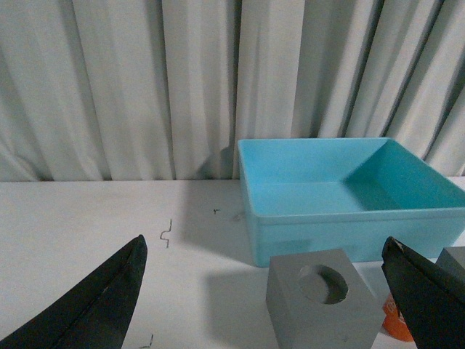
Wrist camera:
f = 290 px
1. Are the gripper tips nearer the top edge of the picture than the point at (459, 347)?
Yes.
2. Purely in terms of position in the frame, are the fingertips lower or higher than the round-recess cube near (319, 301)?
In the frame, the fingertips appear higher than the round-recess cube near (319, 301).
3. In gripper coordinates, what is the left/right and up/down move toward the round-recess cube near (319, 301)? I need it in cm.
It's 7.9 cm right and 18.2 cm down in the gripper's frame.
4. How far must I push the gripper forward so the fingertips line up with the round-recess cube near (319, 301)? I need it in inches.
Around 4.4 in forward.
